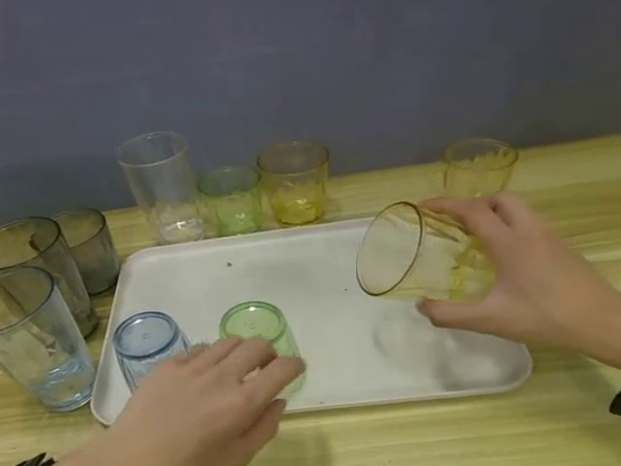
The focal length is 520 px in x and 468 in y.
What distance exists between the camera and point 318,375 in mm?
452

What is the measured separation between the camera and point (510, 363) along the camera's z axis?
455mm

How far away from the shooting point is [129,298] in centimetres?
54.4

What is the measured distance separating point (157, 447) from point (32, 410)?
25.4 cm

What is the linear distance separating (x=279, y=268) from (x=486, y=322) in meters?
0.255

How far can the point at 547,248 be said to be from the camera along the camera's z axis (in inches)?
14.86

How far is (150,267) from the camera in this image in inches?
23.09

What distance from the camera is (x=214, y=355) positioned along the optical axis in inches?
12.09

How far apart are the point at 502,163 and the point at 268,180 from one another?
0.250 meters

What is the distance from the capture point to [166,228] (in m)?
0.624

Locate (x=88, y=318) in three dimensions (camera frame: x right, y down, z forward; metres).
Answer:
(-0.230, 0.097, 0.508)

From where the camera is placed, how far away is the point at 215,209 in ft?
2.026

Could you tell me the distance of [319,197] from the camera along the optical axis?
63.5 centimetres

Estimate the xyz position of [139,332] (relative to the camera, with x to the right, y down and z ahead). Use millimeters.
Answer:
(-144, 93, 420)

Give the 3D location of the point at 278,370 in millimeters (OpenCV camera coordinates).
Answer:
(-19, 91, 305)
